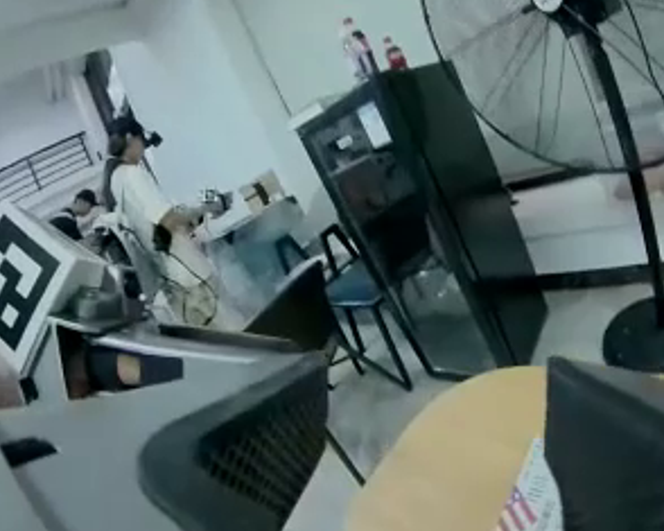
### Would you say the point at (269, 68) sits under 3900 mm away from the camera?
yes

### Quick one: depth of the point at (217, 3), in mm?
1746

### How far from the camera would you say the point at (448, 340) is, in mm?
1076

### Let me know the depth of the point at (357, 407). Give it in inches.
53.5

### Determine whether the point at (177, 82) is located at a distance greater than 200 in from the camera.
no

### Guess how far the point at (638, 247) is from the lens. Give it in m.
0.880

